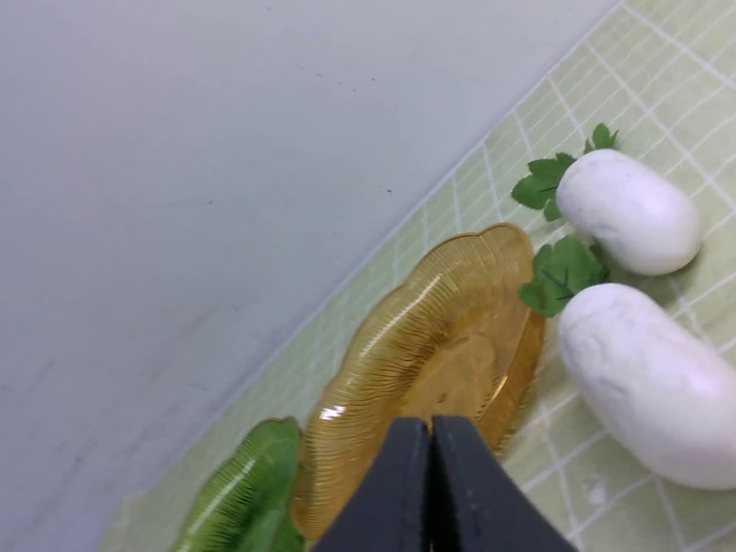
Tell me how far into the scene the spot at (372,113) sits, measured from the camera.
=> around 30.0 in
What depth does the camera see the amber plate near (424,359) at?
=> around 21.2 in
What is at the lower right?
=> A white, radish-like vegetable with green leaves
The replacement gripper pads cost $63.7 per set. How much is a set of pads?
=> A set of pads costs $63.7.
Can you see whether the spot at (675,174) or the spot at (38,449) is farther from the camera?
=> the spot at (38,449)
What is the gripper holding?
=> The gripper doesn't appear to be holding anything.
The spot at (146,69) is how far from the camera?
=> around 28.9 in
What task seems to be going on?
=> Reaching toward tabletop items, perhaps to move one
